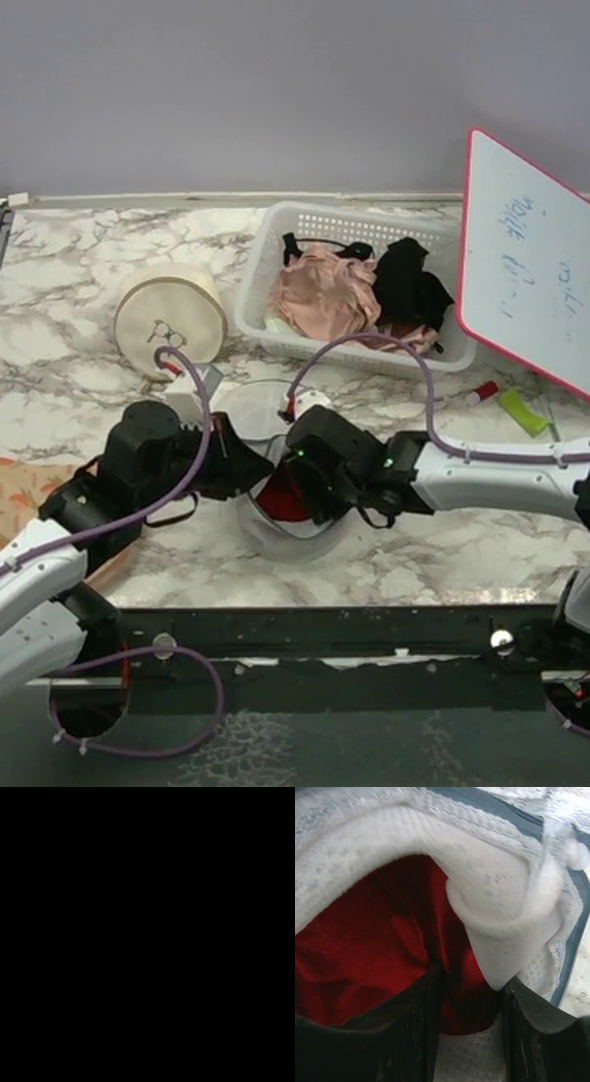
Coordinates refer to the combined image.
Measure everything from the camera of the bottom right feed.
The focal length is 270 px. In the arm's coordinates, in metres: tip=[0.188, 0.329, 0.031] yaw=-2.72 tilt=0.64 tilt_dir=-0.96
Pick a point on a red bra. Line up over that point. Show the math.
Red bra: at (360, 941)
Where the gripper would land: (469, 969)
Error right in the picture ≈ -0.055 m
Error up in the picture ≈ 0.017 m
Picture right, in the arm's axes = (cos(yaw), sin(yaw)) = (cos(-2.72), sin(-2.72)) = (-0.912, -0.409)
Picture up, in the arm's axes = (-sin(yaw), cos(yaw)) = (0.409, -0.912)
Move = error right × picture right + error up × picture up = -0.055 × (-0.912, -0.409) + 0.017 × (0.409, -0.912) = (0.057, 0.007) m
Goal = tip + move = (0.188, 0.329) + (0.057, 0.007) = (0.245, 0.336) m
Length of the move = √(0.057² + 0.007²) = 0.057 m
Lined up before the move (within 0.02 m)? 0.057 ≥ 0.02, so no
